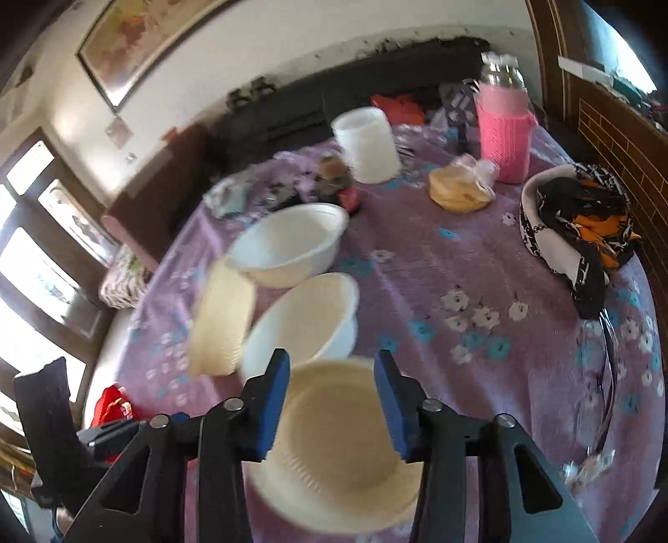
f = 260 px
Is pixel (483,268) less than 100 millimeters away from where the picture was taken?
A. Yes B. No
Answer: B
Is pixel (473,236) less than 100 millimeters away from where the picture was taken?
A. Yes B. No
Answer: B
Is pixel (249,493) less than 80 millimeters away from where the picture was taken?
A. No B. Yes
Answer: A
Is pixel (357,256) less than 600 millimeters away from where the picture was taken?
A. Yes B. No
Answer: A
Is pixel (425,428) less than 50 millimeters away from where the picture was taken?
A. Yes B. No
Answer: B
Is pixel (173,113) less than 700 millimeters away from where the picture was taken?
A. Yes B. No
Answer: B
